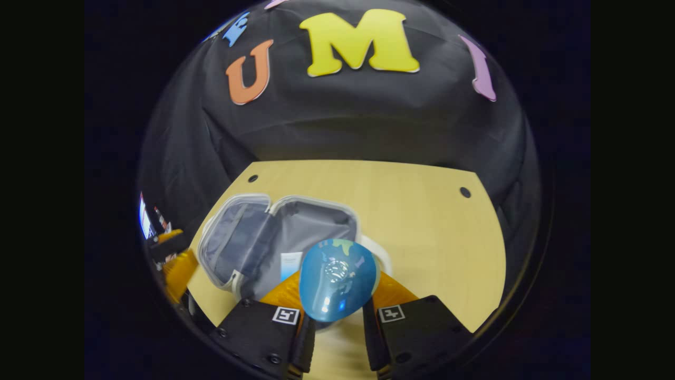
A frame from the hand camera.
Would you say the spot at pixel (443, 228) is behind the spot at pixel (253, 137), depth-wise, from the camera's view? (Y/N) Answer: N
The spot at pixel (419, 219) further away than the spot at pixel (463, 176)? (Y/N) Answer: N
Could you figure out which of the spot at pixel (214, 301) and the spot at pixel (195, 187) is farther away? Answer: The spot at pixel (195, 187) sits farther back.
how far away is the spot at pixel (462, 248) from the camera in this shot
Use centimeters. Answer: It's 30.1 centimetres away.
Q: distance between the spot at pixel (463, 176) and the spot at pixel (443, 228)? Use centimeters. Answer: I'd say 28.0 centimetres.
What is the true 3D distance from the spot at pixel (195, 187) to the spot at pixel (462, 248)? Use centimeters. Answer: Just about 106.3 centimetres.
